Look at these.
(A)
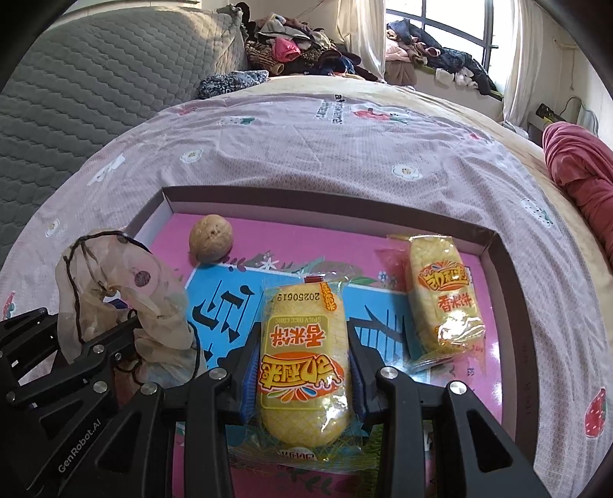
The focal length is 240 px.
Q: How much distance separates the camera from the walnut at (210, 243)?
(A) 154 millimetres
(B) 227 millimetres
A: (A) 154 millimetres
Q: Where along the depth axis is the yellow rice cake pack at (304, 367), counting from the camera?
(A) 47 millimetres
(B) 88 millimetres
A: (B) 88 millimetres
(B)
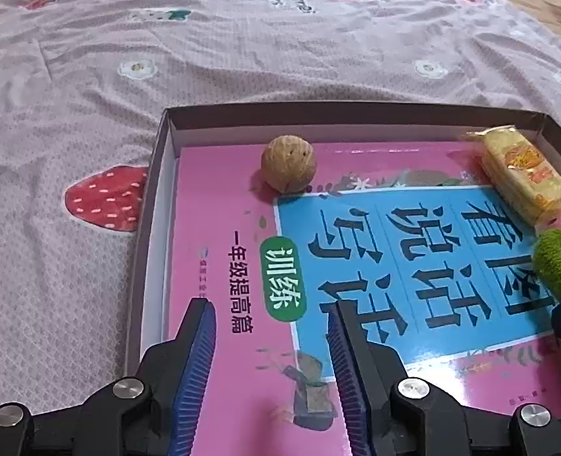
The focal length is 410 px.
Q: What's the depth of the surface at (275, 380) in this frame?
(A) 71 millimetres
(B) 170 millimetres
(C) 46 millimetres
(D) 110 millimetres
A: (B) 170 millimetres
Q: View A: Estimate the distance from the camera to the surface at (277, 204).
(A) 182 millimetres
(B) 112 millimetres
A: (A) 182 millimetres
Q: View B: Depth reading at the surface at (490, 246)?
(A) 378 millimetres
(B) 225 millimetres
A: (B) 225 millimetres
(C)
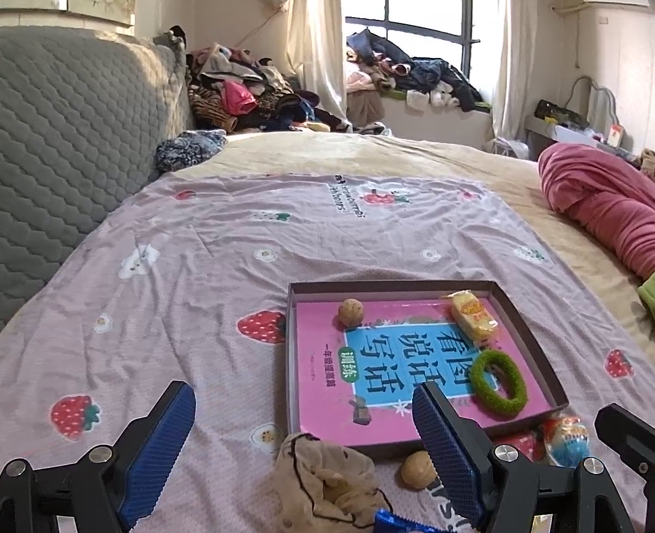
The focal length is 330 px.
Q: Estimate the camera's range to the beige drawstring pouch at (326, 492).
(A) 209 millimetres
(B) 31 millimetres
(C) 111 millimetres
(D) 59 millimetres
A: (A) 209 millimetres
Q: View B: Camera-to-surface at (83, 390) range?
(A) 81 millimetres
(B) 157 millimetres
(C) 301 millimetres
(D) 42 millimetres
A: (B) 157 millimetres
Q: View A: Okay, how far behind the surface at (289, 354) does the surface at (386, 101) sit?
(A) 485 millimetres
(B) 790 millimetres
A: (A) 485 millimetres
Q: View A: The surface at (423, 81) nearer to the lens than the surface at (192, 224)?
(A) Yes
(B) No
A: (B) No
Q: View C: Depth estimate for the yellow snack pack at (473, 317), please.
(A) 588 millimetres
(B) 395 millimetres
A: (B) 395 millimetres
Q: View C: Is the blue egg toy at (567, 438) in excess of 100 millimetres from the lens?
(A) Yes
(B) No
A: (A) Yes
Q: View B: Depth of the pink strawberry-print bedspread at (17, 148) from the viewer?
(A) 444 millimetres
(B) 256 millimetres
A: (B) 256 millimetres
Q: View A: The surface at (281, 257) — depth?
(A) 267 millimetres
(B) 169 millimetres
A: (B) 169 millimetres
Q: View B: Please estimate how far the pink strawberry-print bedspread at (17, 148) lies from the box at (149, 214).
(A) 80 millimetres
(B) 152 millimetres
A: (B) 152 millimetres
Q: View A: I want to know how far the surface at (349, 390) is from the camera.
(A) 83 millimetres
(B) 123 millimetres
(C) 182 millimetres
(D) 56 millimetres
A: (A) 83 millimetres
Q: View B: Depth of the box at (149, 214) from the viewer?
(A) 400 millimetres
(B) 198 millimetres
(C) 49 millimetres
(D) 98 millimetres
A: (B) 198 millimetres
